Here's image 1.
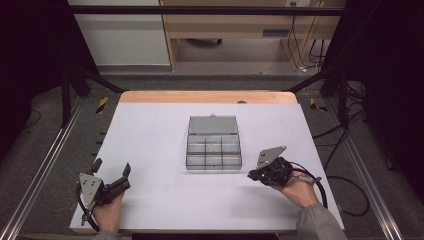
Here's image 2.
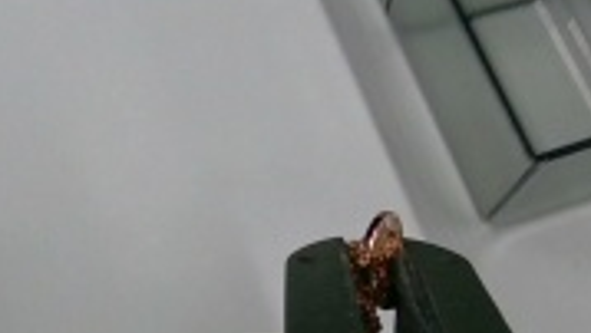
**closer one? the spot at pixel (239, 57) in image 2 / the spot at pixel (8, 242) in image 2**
the spot at pixel (8, 242) in image 2

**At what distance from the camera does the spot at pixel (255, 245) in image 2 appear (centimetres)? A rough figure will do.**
17 cm

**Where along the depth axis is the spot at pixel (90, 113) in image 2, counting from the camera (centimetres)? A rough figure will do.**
18 cm

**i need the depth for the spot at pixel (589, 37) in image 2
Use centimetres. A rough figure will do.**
20 cm

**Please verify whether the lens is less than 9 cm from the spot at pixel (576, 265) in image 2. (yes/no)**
no

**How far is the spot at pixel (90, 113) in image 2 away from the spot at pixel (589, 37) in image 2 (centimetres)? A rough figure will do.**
14 cm

